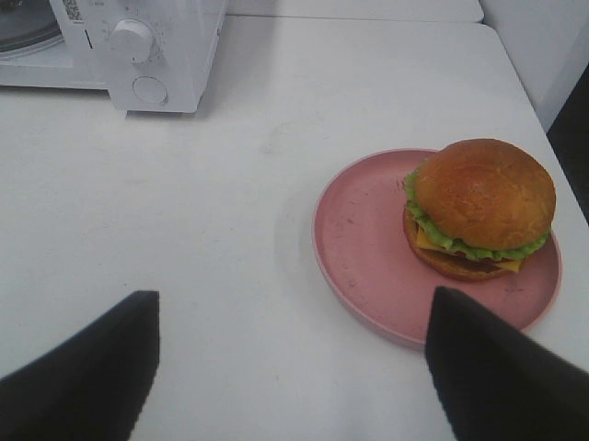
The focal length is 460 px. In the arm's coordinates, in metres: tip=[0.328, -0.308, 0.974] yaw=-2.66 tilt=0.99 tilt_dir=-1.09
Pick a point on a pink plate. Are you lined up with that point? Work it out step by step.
Pink plate: pixel (371, 268)
Spot straight below the gripper: below the picture
Gap right in the picture ≈ 0.077 m
Gap up in the picture ≈ 0.145 m
Picture right, in the arm's axes = (cos(yaw), sin(yaw)) = (cos(-2.66), sin(-2.66)) = (-0.886, -0.463)
Picture up, in the arm's axes = (-sin(yaw), cos(yaw)) = (0.463, -0.886)
Move = gap right · picture right + gap up · picture up = 0.077 · (-0.886, -0.463) + 0.145 · (0.463, -0.886) = (-0.001, -0.164) m
Goal = tip + move = (0.328, -0.308) + (-0.001, -0.164) = (0.327, -0.472) m
Distance to move = √((-0.001)² + (-0.164)²) = 0.164 m
Lined up (within 0.02 m)? 0.164 ≥ 0.02, so no
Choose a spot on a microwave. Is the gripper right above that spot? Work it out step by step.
Microwave: pixel (145, 50)
Spot straight below the gripper: below the picture
Gap right in the picture ≈ -0.133 m
Gap up in the picture ≈ 0.330 m
Picture right, in the arm's axes = (cos(yaw), sin(yaw)) = (cos(-2.66), sin(-2.66)) = (-0.886, -0.463)
Picture up, in the arm's axes = (-sin(yaw), cos(yaw)) = (0.463, -0.886)
Move = gap right · picture right + gap up · picture up = -0.133 · (-0.886, -0.463) + 0.330 · (0.463, -0.886) = (0.271, -0.231) m
Goal = tip + move = (0.328, -0.308) + (0.271, -0.231) = (0.599, -0.539) m
Distance to move = √(0.271² + (-0.231)²) = 0.356 m
Lined up (within 0.02 m)? 0.356 ≥ 0.02, so no
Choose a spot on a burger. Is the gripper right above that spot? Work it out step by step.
Burger: pixel (481, 204)
Spot straight below the gripper: below the picture
Gap right in the picture ≈ 0.142 m
Gap up in the picture ≈ 0.148 m
Picture right, in the arm's axes = (cos(yaw), sin(yaw)) = (cos(-2.66), sin(-2.66)) = (-0.886, -0.463)
Picture up, in the arm's axes = (-sin(yaw), cos(yaw)) = (0.463, -0.886)
Move = gap right · picture right + gap up · picture up = 0.142 · (-0.886, -0.463) + 0.148 · (0.463, -0.886) = (-0.057, -0.197) m
Goal = tip + move = (0.328, -0.308) + (-0.057, -0.197) = (0.271, -0.505) m
Distance to move = √((-0.057)² + (-0.197)²) = 0.205 m
Lined up (within 0.02 m)? 0.205 ≥ 0.02, so no
